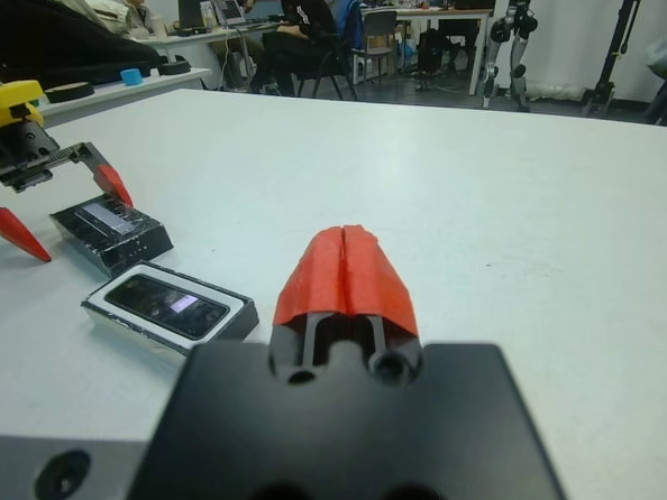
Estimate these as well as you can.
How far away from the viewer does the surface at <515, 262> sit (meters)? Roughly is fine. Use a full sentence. Looking through the camera, the surface at <515, 262> is about 0.26m away.
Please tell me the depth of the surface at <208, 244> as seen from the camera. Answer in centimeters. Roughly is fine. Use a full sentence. The camera sees the surface at <208, 244> at a depth of 31cm.
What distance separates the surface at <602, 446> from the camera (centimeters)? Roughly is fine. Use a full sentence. The surface at <602, 446> sits 14cm from the camera.
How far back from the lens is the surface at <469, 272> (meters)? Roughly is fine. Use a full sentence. The surface at <469, 272> is at a depth of 0.25m.
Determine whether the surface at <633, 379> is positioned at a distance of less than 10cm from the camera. no
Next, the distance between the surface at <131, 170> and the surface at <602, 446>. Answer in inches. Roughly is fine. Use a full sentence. The distance separating the surface at <131, 170> and the surface at <602, 446> is roughly 22in.
